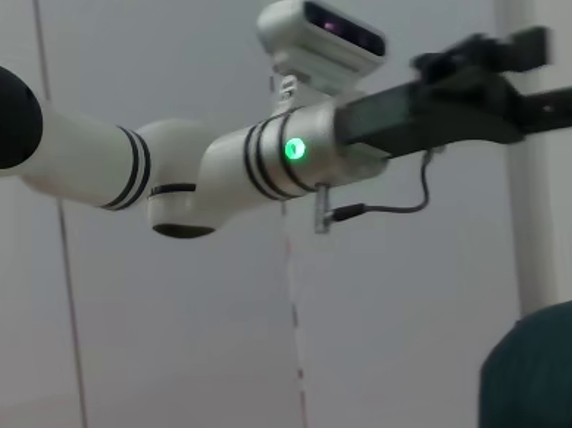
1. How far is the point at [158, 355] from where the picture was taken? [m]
approx. 1.633 m
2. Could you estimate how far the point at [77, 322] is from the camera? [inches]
approx. 63.6 in
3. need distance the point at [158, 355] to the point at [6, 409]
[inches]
approx. 11.2 in
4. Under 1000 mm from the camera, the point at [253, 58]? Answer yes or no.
no
